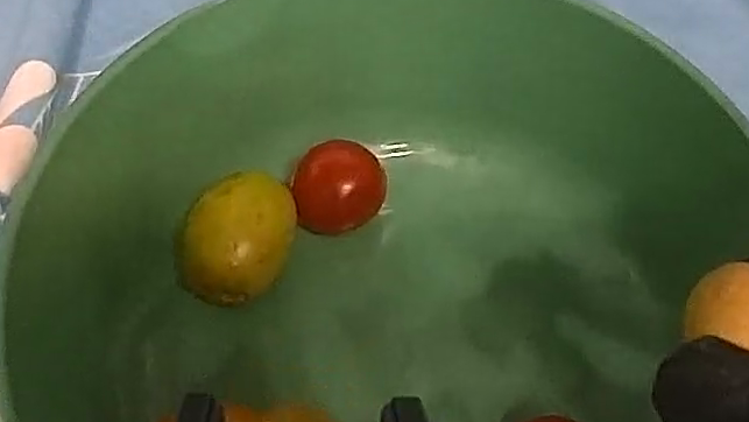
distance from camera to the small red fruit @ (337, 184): 23.2 centimetres
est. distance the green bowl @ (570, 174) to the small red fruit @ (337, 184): 8.0 centimetres
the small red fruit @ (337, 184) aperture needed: 3.1 centimetres
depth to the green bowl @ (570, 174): 23.3 centimetres
